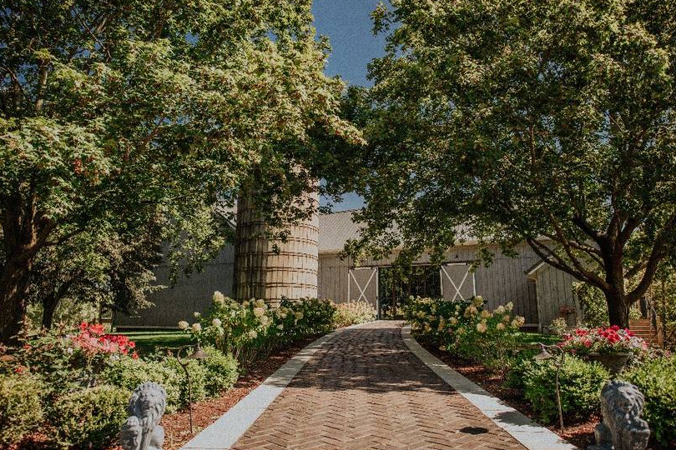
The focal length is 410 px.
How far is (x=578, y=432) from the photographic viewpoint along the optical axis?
525cm

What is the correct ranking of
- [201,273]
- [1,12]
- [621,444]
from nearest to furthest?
[621,444], [1,12], [201,273]

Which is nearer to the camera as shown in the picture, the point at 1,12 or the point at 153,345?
the point at 1,12

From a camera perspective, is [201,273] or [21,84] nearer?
[21,84]

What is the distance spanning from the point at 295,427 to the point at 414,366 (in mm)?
4857

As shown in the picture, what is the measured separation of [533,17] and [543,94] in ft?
5.07

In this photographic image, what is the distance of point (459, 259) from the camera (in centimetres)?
2263

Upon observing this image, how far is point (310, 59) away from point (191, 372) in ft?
20.1

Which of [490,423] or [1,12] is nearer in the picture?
[490,423]

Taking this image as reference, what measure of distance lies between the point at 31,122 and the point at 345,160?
7.15m

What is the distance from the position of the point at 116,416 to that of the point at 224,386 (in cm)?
249

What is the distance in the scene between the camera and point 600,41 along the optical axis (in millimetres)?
7760

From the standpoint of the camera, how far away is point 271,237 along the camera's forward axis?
12.2m

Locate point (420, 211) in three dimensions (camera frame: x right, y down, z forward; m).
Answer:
(2.10, -0.36, 10.41)

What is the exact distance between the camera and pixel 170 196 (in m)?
9.26

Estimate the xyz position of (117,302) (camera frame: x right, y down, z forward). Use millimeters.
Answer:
(-9289, 3241, 17131)

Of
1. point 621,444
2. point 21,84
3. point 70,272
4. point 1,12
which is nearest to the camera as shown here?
point 621,444

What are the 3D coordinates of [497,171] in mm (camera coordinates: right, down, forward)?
(3673, -1241, 9361)

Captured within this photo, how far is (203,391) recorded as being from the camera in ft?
21.6

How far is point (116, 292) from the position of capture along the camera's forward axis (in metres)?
17.0

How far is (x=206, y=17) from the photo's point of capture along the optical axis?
8.00 metres

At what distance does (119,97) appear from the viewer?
6897mm

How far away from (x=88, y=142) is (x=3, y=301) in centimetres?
545
